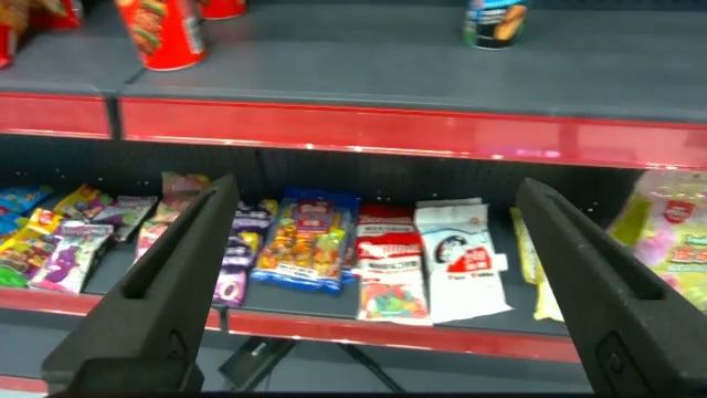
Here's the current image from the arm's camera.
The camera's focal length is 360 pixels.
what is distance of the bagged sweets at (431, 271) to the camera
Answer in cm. 65.5 centimeters
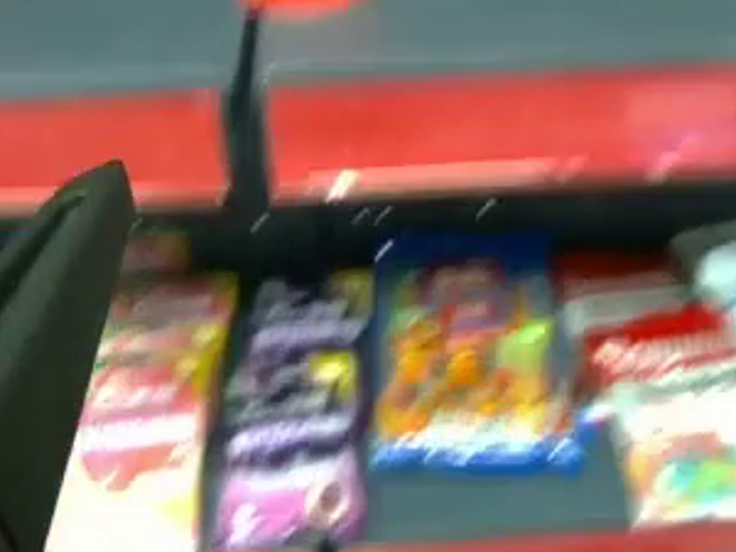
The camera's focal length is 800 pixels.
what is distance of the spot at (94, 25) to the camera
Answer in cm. 34.0 centimeters
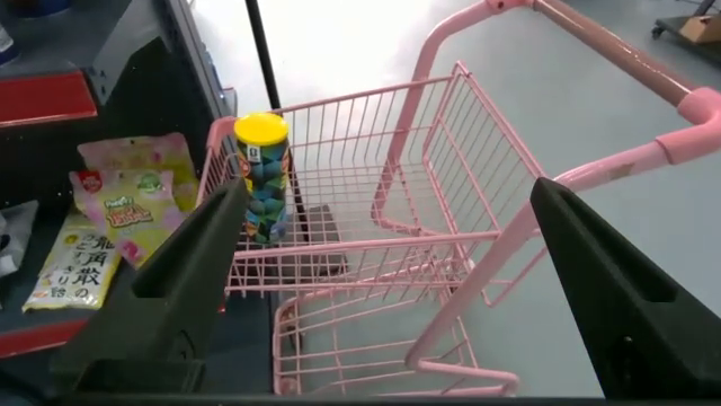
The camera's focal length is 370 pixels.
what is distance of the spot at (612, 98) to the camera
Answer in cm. 205.5 centimeters
